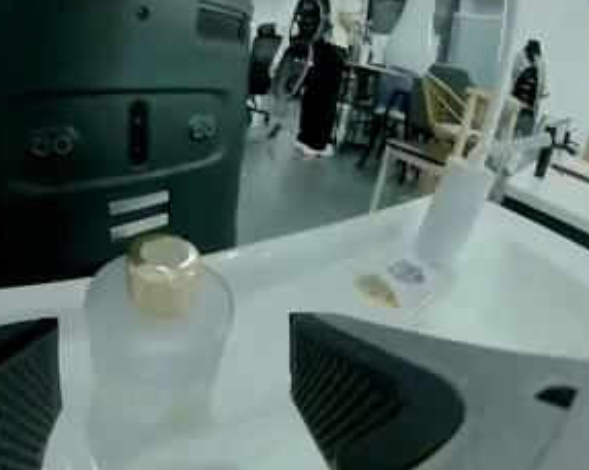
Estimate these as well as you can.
> Give the depth of the surface at <25, 421> relative to the camera.
~5.6 cm
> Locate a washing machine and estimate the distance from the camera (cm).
washing machine not found
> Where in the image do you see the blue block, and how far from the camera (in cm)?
blue block not visible
> Where in the image can you see a tall black machine?
<76, 19>
> ok so the surface at <105, 115> and the surface at <259, 419>, which one is further away from the camera in this shot
the surface at <105, 115>
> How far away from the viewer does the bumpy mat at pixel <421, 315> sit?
can't see any bumpy mat
